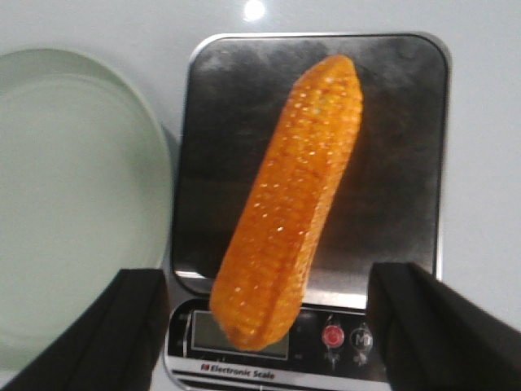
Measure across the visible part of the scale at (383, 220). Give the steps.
Real span ≈ 13.6 cm
Opposite edges: (175, 206), (438, 218)
Apparent span = √((438 - 175)² + (218 - 206)²) = 263 px
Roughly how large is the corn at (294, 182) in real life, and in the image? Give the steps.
Real span ≈ 13.7 cm
Opposite edges: (239, 349), (337, 55)
Apparent span = √((337 - 239)² + (349 - 55)²) = 310 px
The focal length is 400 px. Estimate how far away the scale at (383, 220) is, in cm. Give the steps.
Distance from the camera = focal length · real span / apparent span = 400 · 13.6 / 263 = 20.7 cm
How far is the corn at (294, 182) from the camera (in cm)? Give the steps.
Distance from the camera = focal length · real span / apparent span = 400 · 13.7 / 310 = 17.7 cm
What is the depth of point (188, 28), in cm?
26.6
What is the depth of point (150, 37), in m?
0.271
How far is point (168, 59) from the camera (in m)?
0.267
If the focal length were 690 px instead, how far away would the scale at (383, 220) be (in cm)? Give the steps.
Distance from the camera = focal length · real span / apparent span = 690 · 13.6 / 263 = 35.7 cm
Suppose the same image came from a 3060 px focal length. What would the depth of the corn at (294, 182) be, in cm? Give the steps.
Distance from the camera = focal length · real span / apparent span = 3060 · 13.7 / 310 = 135.2 cm
